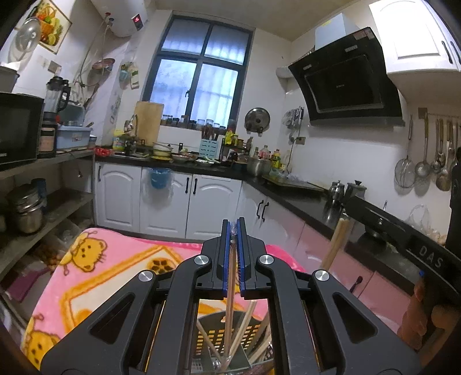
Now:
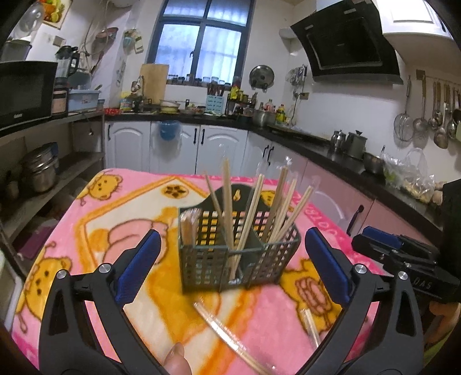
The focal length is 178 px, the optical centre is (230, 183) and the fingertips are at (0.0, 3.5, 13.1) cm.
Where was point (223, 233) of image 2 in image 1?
[209, 350]
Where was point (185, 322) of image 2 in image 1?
out of view
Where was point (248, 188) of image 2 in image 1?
[238, 312]
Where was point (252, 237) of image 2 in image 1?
[239, 353]
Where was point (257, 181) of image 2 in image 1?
[248, 307]
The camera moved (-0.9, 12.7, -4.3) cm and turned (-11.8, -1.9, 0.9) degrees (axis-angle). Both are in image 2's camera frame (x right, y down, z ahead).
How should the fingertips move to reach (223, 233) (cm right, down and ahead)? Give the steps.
Same point in image 1: (209, 350)
Lens distortion: too large to triangulate
Depth by eye ≈ 24.9 cm
Right of the camera = (x - centre x) × depth / focal length = (223 - 230) × 24.9 / 178 = -1.0 cm
Down from the camera = (y - centre y) × depth / focal length = (233 - 183) × 24.9 / 178 = 7.0 cm
Offset = (right, down, depth) - fingertips = (-1.0, 7.0, 24.9) - (0.0, 3.5, 13.1) = (-1.0, 3.5, 11.8) cm
Between the fingers? no
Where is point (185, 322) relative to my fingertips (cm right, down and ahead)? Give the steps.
Same point in image 1: out of view, so can't triangulate
Depth by eye ≈ 19.1 cm
Right of the camera ≈ -6.4 cm
Down from the camera ≈ 19.8 cm
Offset = (right, down, depth) - fingertips = (-6.4, 19.8, 19.1) - (0.0, 3.5, 13.1) = (-6.4, 16.3, 6.0) cm
Between the fingers? no
